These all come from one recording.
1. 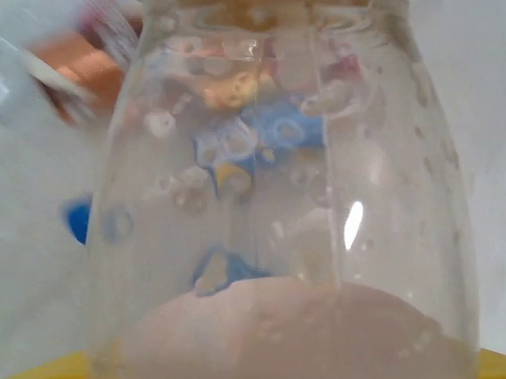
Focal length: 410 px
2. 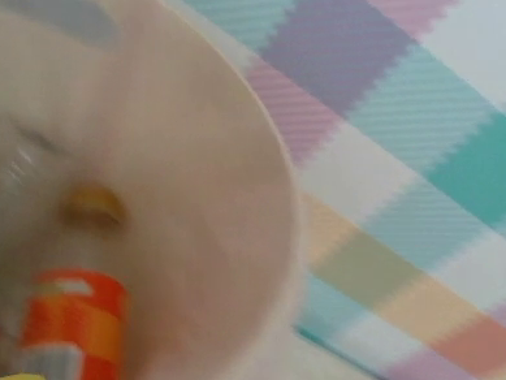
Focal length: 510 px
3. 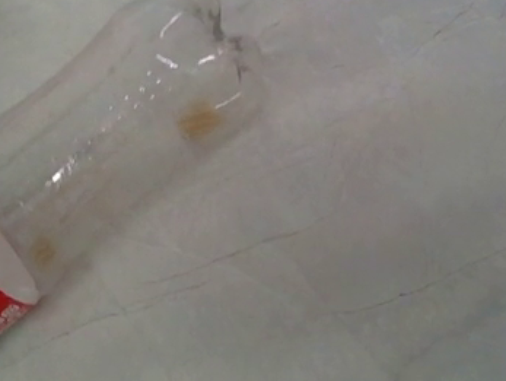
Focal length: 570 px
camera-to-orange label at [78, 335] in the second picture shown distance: 29.0 centimetres
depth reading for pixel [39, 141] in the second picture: 34.9 centimetres
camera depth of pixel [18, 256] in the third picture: 19.9 centimetres
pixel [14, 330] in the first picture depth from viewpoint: 29.2 centimetres
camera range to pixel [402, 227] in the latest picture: 20.0 centimetres
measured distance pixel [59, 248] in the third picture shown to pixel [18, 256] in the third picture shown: 2.9 centimetres
